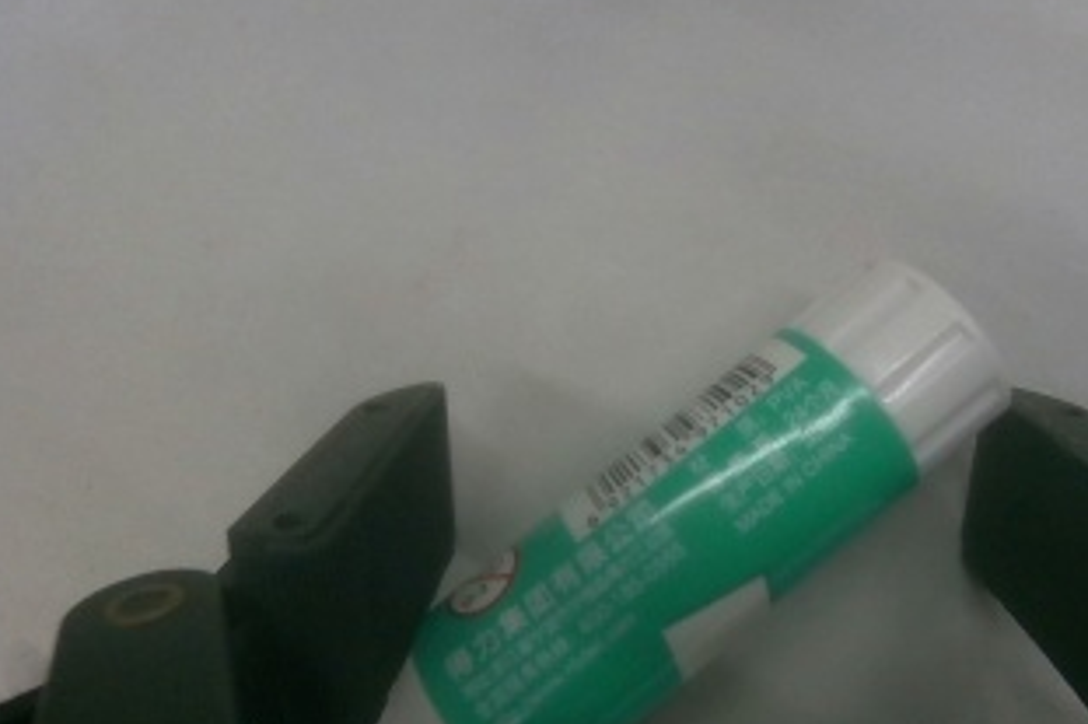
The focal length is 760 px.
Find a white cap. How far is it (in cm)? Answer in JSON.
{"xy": [890, 323], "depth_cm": 8.0}
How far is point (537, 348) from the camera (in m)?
0.11
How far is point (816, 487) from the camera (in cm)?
7.2
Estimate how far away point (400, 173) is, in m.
0.12
